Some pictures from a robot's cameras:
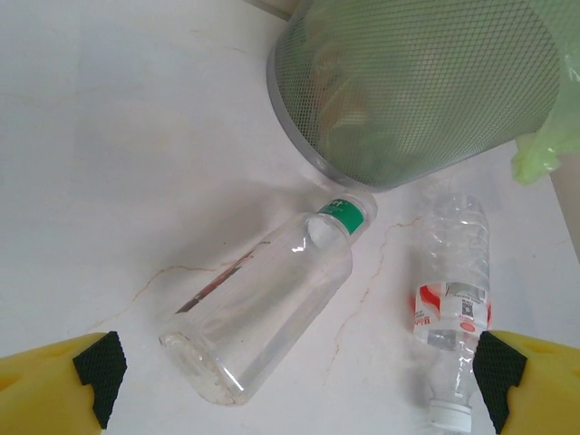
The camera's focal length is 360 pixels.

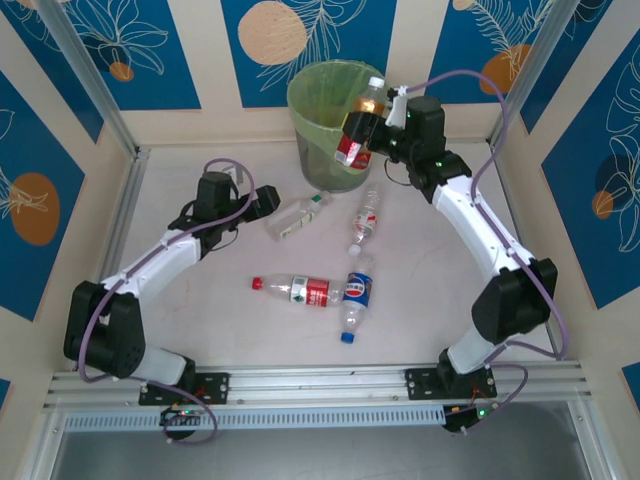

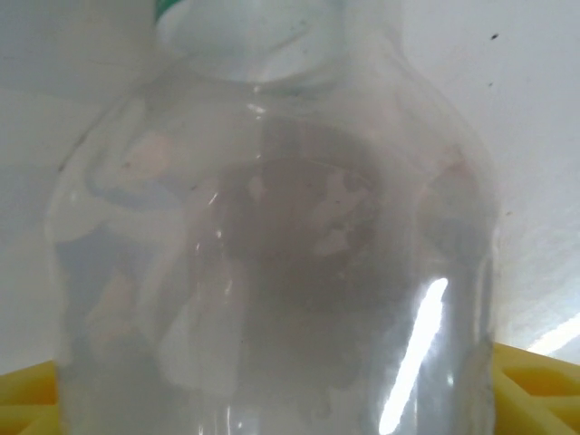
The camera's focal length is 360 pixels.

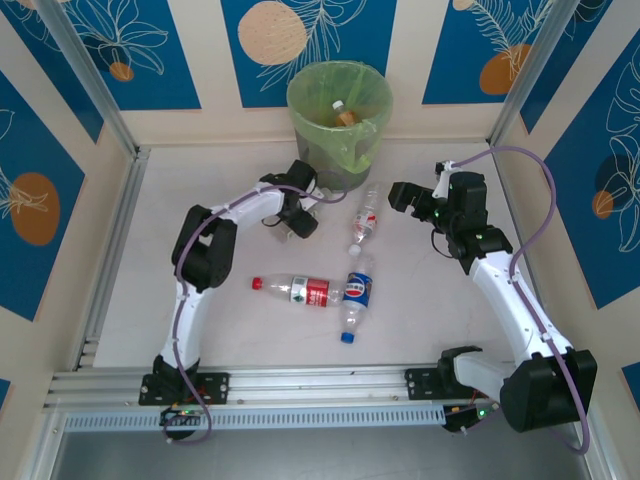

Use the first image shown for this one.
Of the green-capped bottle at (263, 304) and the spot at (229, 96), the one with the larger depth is the spot at (229, 96).
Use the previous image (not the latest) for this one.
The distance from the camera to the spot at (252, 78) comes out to 93 mm.
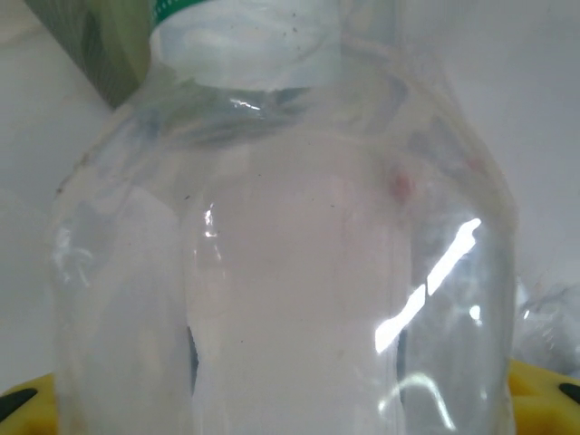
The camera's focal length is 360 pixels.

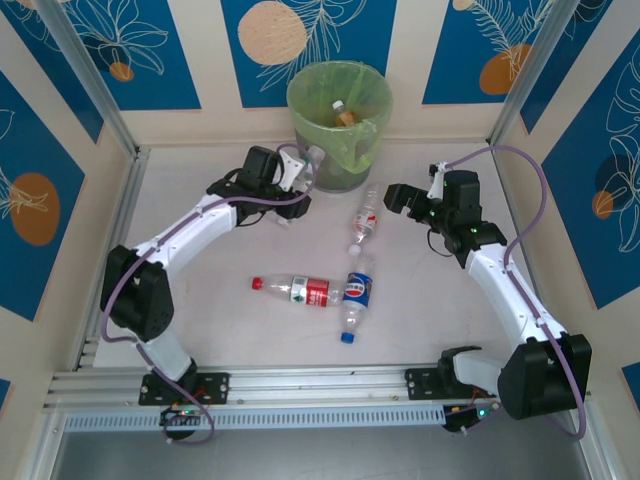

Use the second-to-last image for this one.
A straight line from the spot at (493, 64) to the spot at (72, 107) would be 406 mm long.
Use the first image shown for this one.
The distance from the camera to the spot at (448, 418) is 287 mm.
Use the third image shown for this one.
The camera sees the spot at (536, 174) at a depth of 84 mm.
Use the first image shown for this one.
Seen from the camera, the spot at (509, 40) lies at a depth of 195 mm.
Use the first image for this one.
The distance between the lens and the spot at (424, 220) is 420 mm.
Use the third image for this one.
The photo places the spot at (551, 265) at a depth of 87 mm.
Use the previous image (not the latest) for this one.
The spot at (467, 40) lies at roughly 368 mm from the camera.
